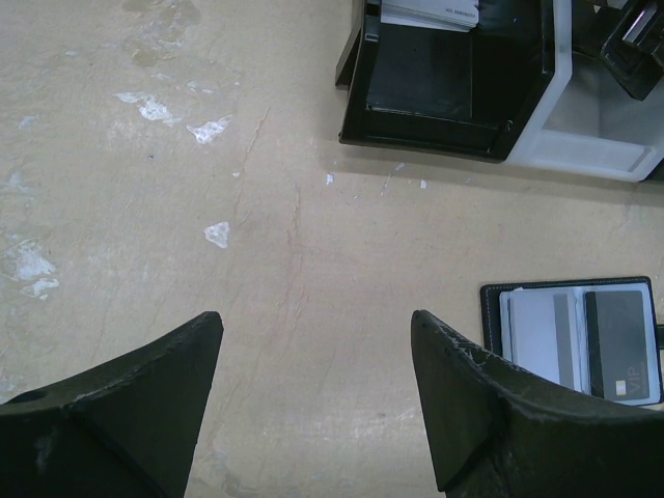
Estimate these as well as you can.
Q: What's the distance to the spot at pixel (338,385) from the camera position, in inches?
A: 11 inches
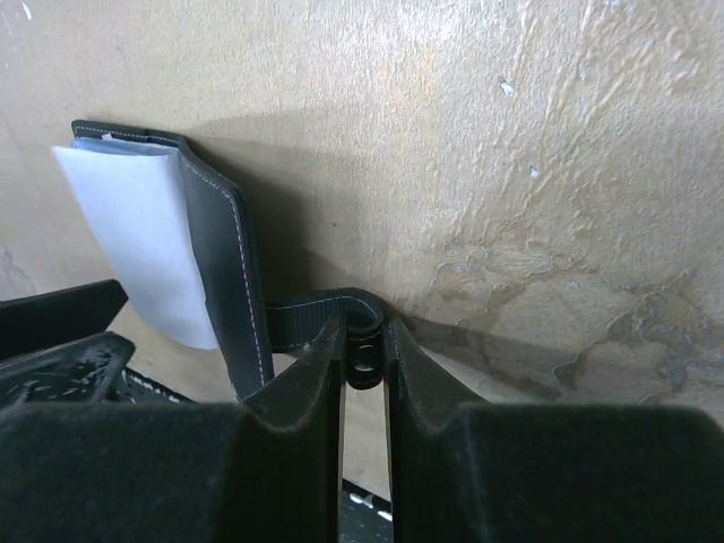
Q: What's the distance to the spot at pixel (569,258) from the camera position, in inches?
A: 4 inches
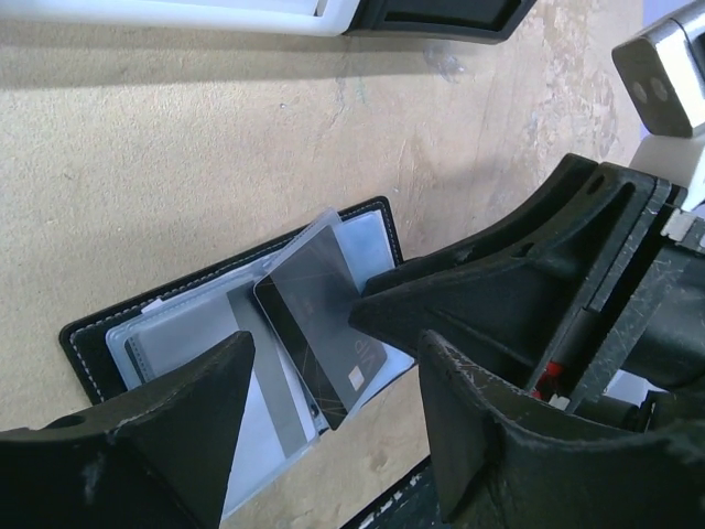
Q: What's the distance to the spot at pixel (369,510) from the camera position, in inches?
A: 10 inches
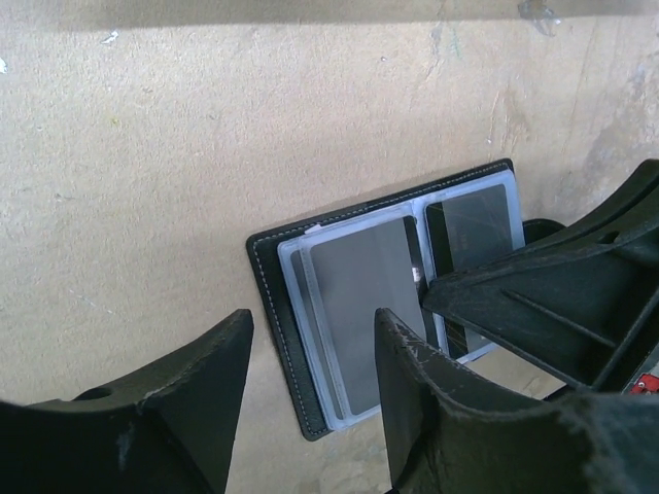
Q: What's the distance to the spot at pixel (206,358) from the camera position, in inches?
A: 4 inches
